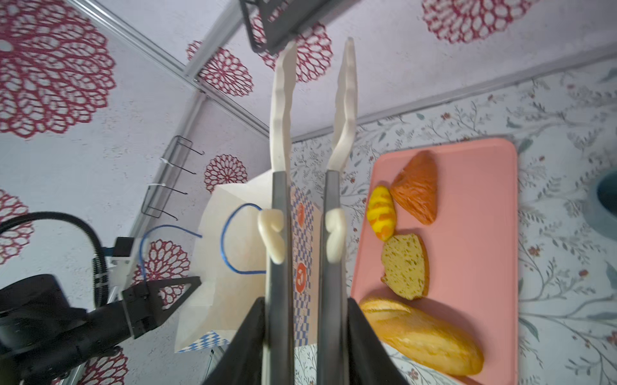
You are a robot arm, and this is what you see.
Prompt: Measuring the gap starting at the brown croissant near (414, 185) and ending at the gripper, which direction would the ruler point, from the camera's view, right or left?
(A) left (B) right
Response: (A)

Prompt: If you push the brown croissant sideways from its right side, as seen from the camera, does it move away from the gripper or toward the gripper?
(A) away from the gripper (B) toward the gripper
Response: (B)

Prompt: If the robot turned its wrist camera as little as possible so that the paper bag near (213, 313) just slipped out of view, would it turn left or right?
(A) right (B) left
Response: (A)

